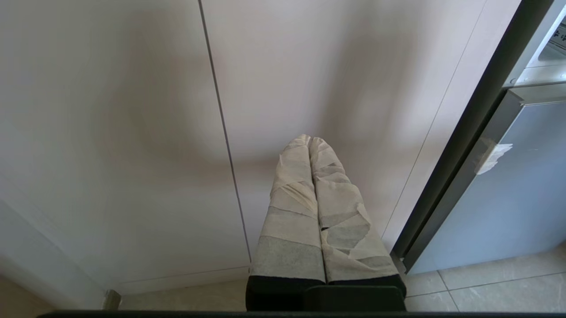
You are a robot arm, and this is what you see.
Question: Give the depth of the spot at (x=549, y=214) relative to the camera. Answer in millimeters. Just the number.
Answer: 909

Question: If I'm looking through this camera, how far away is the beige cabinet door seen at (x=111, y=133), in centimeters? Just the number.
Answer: 53.9

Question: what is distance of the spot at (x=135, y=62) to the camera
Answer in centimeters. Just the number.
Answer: 45.5

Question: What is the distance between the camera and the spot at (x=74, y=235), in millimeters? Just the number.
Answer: 740

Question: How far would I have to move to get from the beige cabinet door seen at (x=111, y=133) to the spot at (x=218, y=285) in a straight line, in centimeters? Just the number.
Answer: 76.3

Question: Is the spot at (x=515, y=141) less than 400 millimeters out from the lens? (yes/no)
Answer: No.

